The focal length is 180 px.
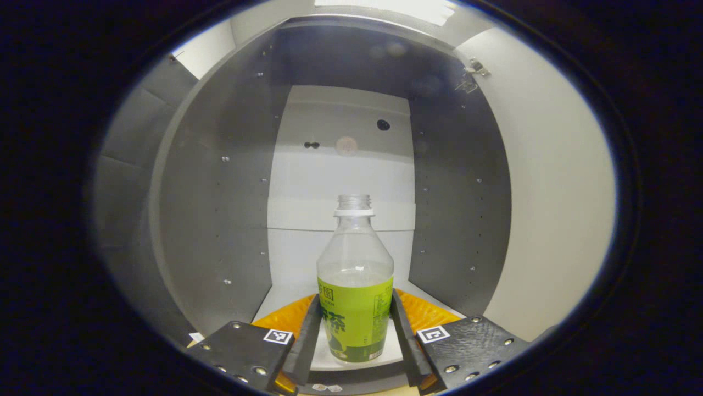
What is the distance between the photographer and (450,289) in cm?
26.7

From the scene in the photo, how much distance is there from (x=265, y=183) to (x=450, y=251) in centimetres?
41.9

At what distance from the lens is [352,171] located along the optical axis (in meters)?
0.430

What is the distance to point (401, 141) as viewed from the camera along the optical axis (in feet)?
1.545

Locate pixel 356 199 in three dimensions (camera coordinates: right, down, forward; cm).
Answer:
(0.3, 0.0, 12.6)

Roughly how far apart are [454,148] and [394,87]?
1.024 ft

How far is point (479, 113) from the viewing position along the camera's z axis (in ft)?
0.695

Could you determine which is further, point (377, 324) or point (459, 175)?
point (459, 175)

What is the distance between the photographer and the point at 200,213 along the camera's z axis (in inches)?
4.90

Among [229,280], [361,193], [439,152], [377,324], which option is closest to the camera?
[377,324]

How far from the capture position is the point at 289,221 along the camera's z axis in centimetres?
38.6

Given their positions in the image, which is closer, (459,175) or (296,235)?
(459,175)

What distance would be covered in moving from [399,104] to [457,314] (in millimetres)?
660

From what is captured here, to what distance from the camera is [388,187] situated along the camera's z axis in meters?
0.446

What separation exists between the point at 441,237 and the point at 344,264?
297 mm

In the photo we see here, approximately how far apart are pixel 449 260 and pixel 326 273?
0.290 m

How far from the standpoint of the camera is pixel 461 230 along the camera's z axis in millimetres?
274

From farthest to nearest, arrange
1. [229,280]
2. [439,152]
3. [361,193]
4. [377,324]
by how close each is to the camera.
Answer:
[361,193]
[439,152]
[229,280]
[377,324]

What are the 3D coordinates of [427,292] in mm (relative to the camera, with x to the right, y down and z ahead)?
(183, 257, 342)

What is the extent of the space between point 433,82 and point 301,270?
647 millimetres

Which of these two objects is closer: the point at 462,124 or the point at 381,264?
the point at 381,264

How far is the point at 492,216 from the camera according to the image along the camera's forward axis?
203mm

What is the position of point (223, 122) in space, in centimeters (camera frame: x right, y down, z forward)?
(-14.6, -10.0, 14.2)
